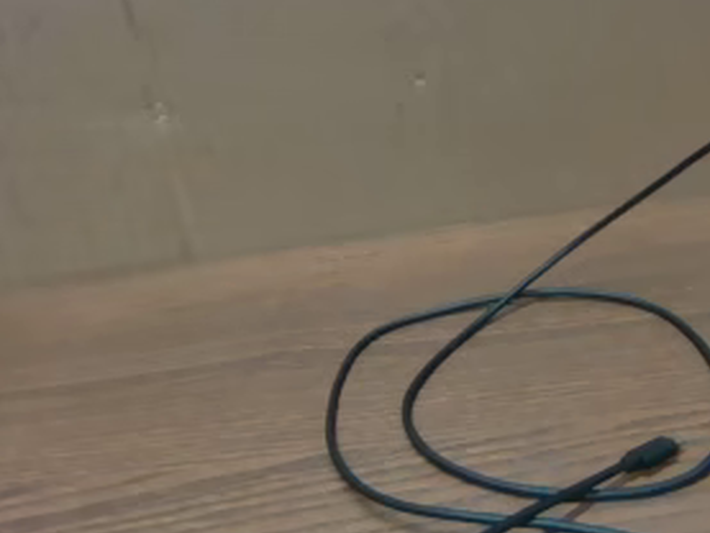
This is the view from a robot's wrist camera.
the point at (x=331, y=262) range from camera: 24 in
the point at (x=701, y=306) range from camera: 19 in
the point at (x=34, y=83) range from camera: 24 in
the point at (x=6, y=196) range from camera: 25 in
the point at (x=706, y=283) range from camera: 20 in
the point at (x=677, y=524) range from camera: 13 in
